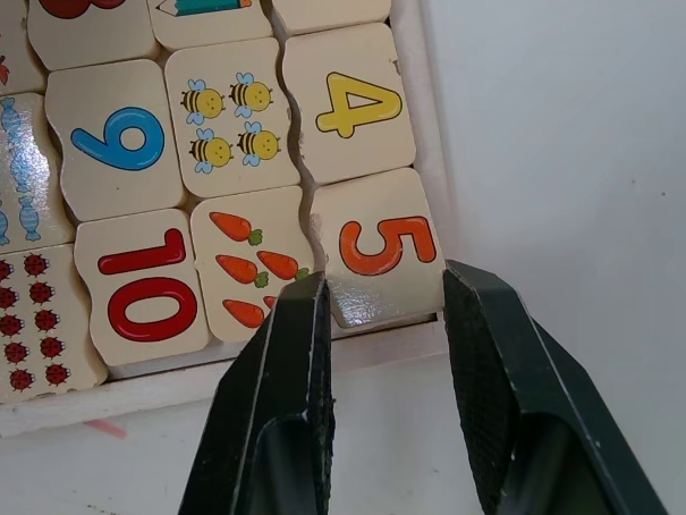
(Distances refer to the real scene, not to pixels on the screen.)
Question: Point x=84, y=271 and point x=684, y=119: distance?
Answer: 155 mm.

Question: Find the depth of point x=240, y=151.
Answer: 105 mm.

Question: So how far away from us is point x=245, y=423 in this picture?
Answer: 61 mm.

Question: What distance separates point x=269, y=255 from the camera?
Answer: 107 mm.

Question: Give me the range from the camera to point x=384, y=473.
Answer: 115 mm.

